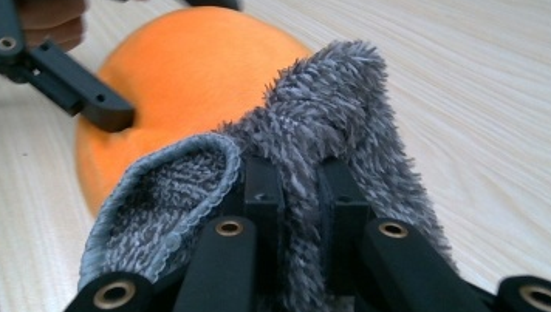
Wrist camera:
Q1. For this image, determine the depth of the spot at x=517, y=125. Answer in mm. Reply in plain English.
A1. I'd estimate 237 mm.

Q2. Say the depth of the spot at x=31, y=91. Answer in mm. Reply in plain English.
A2. It's 279 mm away.

Q3. Could you estimate how far the spot at x=10, y=36 is from the camera? Answer in mm. Reply in plain English.
A3. Roughly 117 mm.

Q4. Distance of the spot at x=440, y=286 from the lens? Answer in mm. Reply in plain English.
A4. 53 mm from the camera.

Q5. Relative to the camera, is the spot at x=466, y=150 nearer than the spot at x=265, y=244?
A5. No

Q6. Say the depth of the spot at x=48, y=206. Answer in mm. Reply in plain English.
A6. Roughly 201 mm from the viewpoint.

